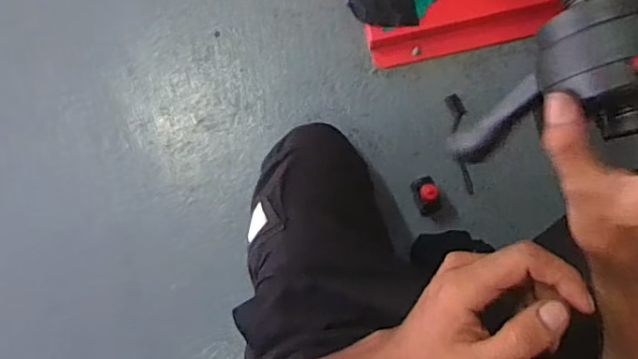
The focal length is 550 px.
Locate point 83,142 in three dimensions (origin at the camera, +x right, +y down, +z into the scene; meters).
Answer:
(-0.424, -0.067, 1.000)

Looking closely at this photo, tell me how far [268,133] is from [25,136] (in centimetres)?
45.4

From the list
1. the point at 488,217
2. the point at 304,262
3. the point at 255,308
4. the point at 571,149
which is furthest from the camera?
the point at 488,217

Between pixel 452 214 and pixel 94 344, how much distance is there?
0.67m

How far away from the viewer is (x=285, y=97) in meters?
1.00

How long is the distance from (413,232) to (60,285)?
2.119 feet

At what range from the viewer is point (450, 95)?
0.96 m

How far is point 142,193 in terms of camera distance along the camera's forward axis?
99.4cm

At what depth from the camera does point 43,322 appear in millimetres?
1013

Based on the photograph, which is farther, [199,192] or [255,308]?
[199,192]

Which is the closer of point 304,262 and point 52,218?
point 304,262

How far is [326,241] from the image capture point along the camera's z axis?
750mm

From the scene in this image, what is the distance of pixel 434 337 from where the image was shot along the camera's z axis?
0.35 metres

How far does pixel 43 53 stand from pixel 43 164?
214 millimetres

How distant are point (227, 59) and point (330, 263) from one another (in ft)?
1.55

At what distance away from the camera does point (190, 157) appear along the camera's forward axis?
1.00 metres

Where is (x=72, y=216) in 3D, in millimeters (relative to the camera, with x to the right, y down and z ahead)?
(-448, 67, 1008)

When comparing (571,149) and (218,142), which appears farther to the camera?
(218,142)

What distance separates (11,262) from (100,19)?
0.48 meters

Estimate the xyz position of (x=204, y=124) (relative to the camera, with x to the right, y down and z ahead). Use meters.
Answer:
(-0.209, -0.100, 1.011)

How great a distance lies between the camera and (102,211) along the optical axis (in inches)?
39.18

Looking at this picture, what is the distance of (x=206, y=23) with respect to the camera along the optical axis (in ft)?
3.35

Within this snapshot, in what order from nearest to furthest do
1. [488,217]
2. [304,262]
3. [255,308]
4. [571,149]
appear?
[571,149] → [255,308] → [304,262] → [488,217]
